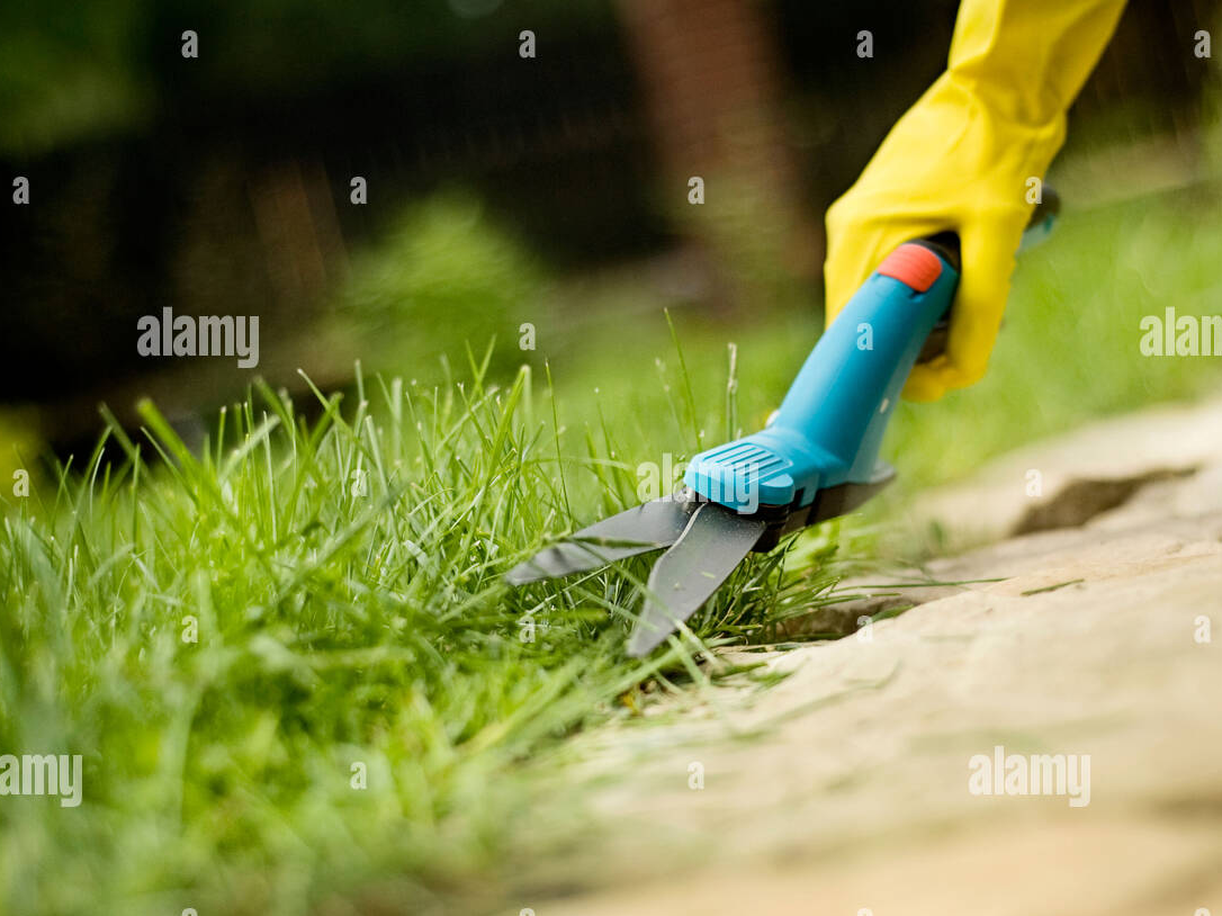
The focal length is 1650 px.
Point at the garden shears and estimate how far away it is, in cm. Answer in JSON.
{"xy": [787, 447], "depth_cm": 73.9}
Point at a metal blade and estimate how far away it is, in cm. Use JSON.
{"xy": [608, 541], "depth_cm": 71.4}
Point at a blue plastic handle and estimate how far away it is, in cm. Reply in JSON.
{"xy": [844, 385], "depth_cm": 76.6}
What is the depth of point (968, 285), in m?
0.811
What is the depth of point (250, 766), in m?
0.593
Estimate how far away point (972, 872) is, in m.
0.522
